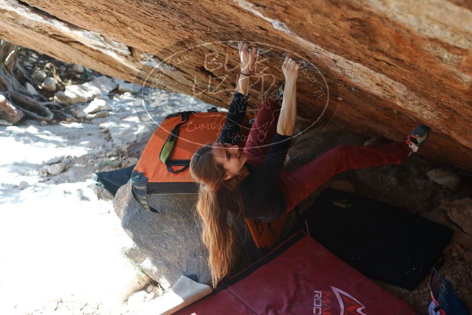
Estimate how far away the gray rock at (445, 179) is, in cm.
324.0
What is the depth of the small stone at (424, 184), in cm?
334.0
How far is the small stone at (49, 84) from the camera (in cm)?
789.8
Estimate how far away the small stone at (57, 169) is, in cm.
479.3
